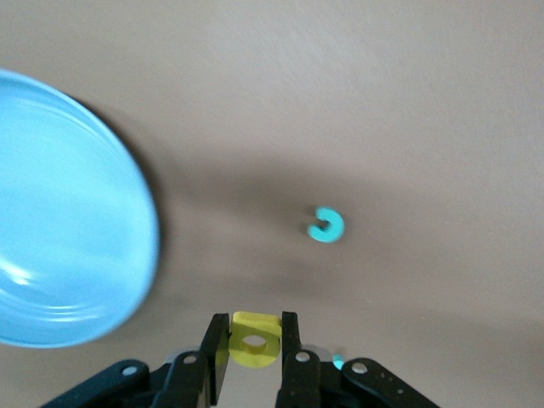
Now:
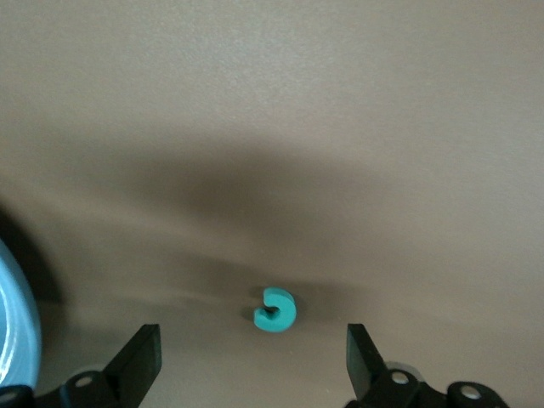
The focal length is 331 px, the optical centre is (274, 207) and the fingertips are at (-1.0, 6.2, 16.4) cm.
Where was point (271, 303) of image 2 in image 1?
[323, 217]
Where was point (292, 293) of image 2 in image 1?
[340, 212]
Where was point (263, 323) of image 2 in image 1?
[316, 233]
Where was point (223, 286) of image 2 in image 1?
[284, 204]
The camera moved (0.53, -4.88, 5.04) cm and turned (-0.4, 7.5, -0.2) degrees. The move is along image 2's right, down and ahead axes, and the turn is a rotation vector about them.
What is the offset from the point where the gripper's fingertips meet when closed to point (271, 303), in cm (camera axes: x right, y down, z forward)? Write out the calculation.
In image 1: (323, 217)
Lens distortion: small
With the camera's turn undone = (323, 217) rotated by (0.4, -7.5, 0.2) degrees = (279, 215)
Shift in y = 215 - 303 = -88 px
Pixels from centre = 215 - 207 = 8 px
Depth = (focal length * move down - pixels from centre * move ahead) / shift = (331 * (-4.88) - 8 * 5.04) / (-88) = (-1615.28 - 40.32) / (-88) = -1655.6 / (-88) = 18.8 cm
Right of the camera = (x - centre x) * depth / focal length = (271 - 274) * 18.8 / 331 = -0.2 cm
Down from the camera = (y - centre y) * depth / focal length = (303 - 207) * 18.8 / 331 = 5.5 cm
Offset = (right, down, depth) - fingertips = (-0.2, 5.5, 18.8) - (-1.0, 6.2, 16.4) = (0.8, -0.7, 2.4) cm
Between the fingers? no
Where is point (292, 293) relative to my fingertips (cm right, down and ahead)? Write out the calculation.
In image 1: (340, 212)
Lens distortion: small
With the camera's turn undone = (340, 212) rotated by (0.4, -7.5, 0.2) degrees = (296, 210)
Shift in y = 210 - 293 = -83 px
Pixels from centre = 210 - 207 = 3 px
Depth = (focal length * move down - pixels from centre * move ahead) / shift = (331 * (-4.88) - 3 * 5.04) / (-83) = (-1615.28 - 15.12) / (-83) = -1630.4 / (-83) = 19.6 cm
Right of the camera = (x - centre x) * depth / focal length = (292 - 274) * 19.6 / 331 = 1.1 cm
Down from the camera = (y - centre y) * depth / focal length = (293 - 207) * 19.6 / 331 = 5.1 cm
Offset = (right, down, depth) - fingertips = (1.1, 5.1, 19.6) - (-1.0, 6.2, 16.4) = (2.1, -1.1, 3.2) cm
Between the fingers? no
